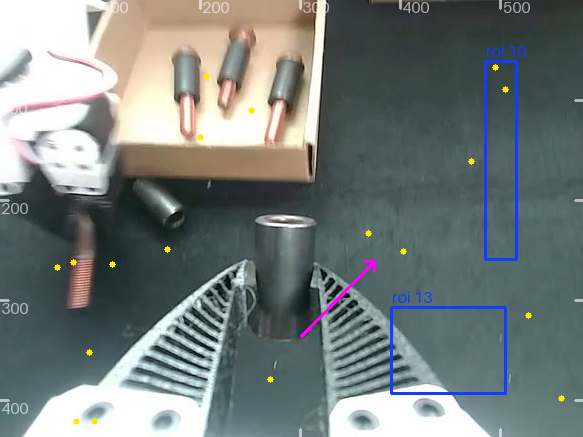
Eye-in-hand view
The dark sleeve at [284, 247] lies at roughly 0.120 meters from the camera.
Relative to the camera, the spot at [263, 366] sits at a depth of 0.218 meters.
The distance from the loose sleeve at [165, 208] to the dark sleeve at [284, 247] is 0.149 meters.
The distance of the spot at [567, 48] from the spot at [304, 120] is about 0.204 meters.
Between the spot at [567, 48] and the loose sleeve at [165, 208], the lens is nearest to the loose sleeve at [165, 208].
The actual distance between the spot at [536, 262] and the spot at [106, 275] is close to 0.251 meters.
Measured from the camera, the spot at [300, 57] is 0.297 meters away.
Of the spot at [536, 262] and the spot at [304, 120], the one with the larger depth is the spot at [304, 120].
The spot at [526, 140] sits 0.267 meters from the camera.
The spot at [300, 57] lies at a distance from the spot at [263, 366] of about 0.209 meters.
